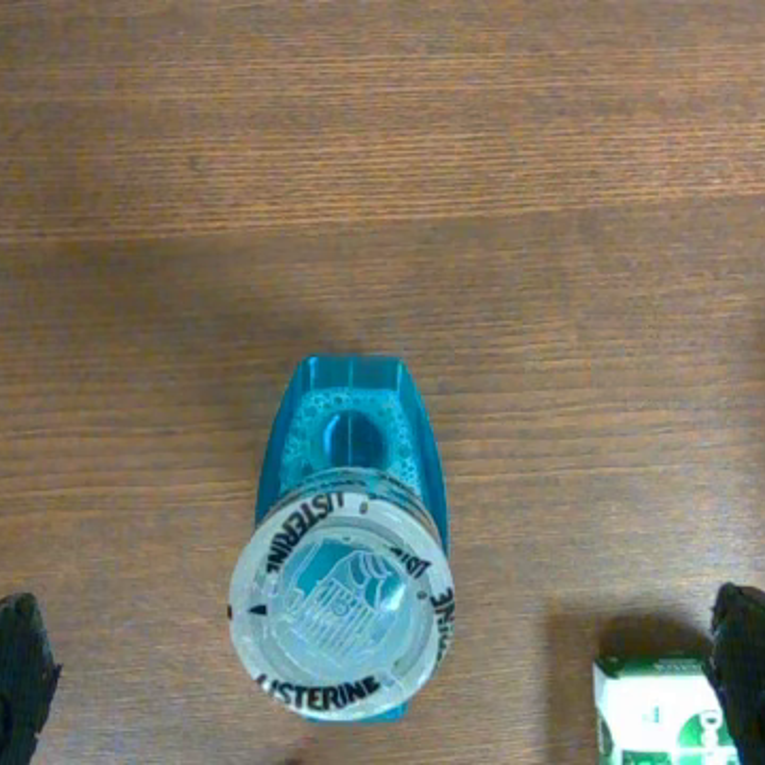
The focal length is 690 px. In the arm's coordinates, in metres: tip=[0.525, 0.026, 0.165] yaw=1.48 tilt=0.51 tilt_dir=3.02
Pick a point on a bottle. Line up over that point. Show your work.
Bottle: pixel (347, 647)
Going straight down, the gripper lands at: (382, 627)
Offset right in the image ≈ -0.005 m
Offset up in the image ≈ -0.002 m
Image right, in the arm's axes = (cos(yaw), sin(yaw)) = (cos(1.48), sin(1.48)) = (0.091, 0.996)
Image up, in the arm's axes = (-sin(yaw), cos(yaw)) = (-0.996, 0.091)
Move = offset right · image right + offset up · image up = -0.005 · (0.091, 0.996) + (-0.002) · (-0.996, 0.091) = (0.002, -0.005) m
Goal = tip + move = (0.525, 0.026) + (0.002, -0.005) = (0.527, 0.021) m
Length of the move = √(0.002² + (-0.005)²) = 0.005 m
Lined up before moving (within 0.02 m)? 0.005 < 0.02, so yes
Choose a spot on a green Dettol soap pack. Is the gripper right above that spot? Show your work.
Green Dettol soap pack: pixel (664, 723)
Going straight down, the gripper lands at: (382, 627)
Offset right in the image ≈ 0.100 m
Offset up in the image ≈ -0.077 m
Image right, in the arm's axes = (cos(yaw), sin(yaw)) = (cos(1.48), sin(1.48)) = (0.091, 0.996)
Image up, in the arm's axes = (-sin(yaw), cos(yaw)) = (-0.996, 0.091)
Move = offset right · image right + offset up · image up = 0.100 · (0.091, 0.996) + (-0.077) · (-0.996, 0.091) = (0.086, 0.093) m
Goal = tip + move = (0.525, 0.026) + (0.086, 0.093) = (0.611, 0.119) m
Length of the move = √(0.086² + 0.093²) = 0.127 m
Lined up (within 0.02 m)? 0.127 ≥ 0.02, so no
